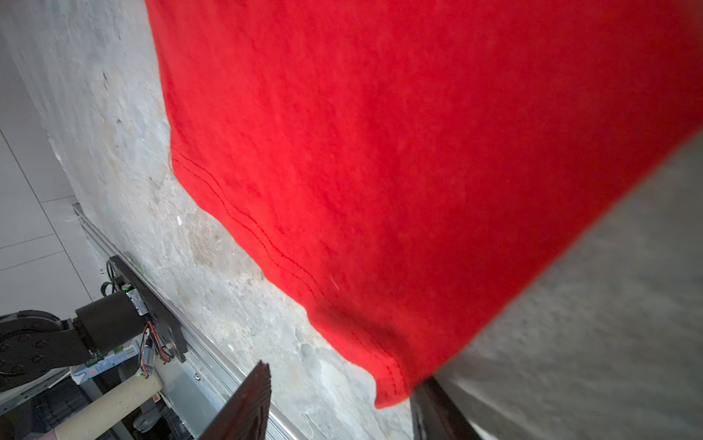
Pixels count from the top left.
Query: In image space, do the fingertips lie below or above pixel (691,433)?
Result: The fingertips appear above pixel (691,433) in the frame.
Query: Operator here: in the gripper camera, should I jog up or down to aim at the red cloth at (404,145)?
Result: In the wrist camera frame, the gripper points at the red cloth at (404,145) by going up.
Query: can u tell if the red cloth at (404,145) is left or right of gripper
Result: The lateral correction needed for the red cloth at (404,145) is to the right.
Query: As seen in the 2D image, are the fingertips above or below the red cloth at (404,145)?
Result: The fingertips appear below the red cloth at (404,145) in the 2D image.
